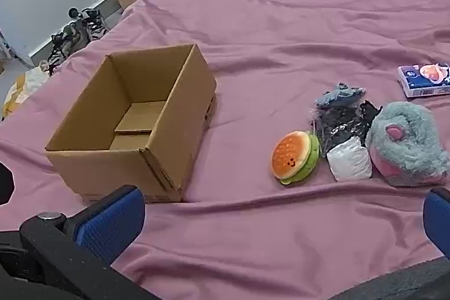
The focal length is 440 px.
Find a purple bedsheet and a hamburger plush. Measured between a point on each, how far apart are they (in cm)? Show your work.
Purple bedsheet: pixel (329, 15), depth ≈ 70.0 cm
Hamburger plush: pixel (295, 156), depth ≈ 45.8 cm
Difference in the image plane ≈ 19.9 cm
Depth difference = 70.0 - 45.8 = 24.2 cm
Total distance = sqrt(difference in the image plane^2 + depth difference^2) = sqrt(19.9^2 + 24.2^2) = 31.3 cm
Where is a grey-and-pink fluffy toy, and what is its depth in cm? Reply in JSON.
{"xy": [410, 146], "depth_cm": 42.4}
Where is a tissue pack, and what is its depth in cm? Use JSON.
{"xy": [429, 79], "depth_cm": 52.5}
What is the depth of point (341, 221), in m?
0.435
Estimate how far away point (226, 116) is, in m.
0.574
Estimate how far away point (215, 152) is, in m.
0.530
